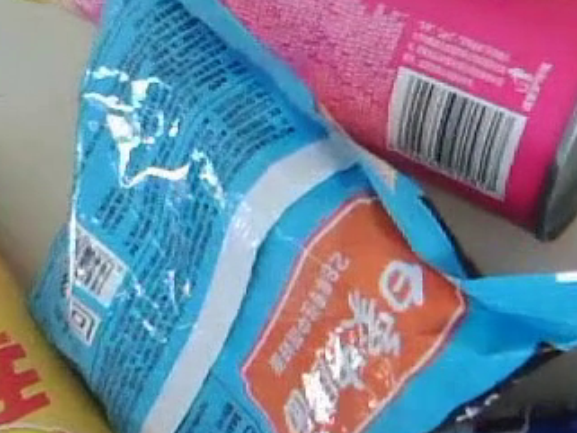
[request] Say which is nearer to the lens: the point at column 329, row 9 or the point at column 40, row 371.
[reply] The point at column 329, row 9 is closest.
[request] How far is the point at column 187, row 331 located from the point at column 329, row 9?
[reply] 9.4 centimetres
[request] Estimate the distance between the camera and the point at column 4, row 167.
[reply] Somewhere near 36.5 centimetres.
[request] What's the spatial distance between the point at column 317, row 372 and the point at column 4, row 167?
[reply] About 20.4 centimetres, straight-line.
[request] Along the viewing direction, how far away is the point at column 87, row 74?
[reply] 25.3 centimetres, roughly.
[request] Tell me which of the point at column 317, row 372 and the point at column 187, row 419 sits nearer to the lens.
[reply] The closer one is the point at column 317, row 372.
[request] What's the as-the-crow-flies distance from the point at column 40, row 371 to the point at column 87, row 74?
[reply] Approximately 10.2 centimetres.
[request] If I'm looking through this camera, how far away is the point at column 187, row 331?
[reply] 24.5 centimetres, roughly.
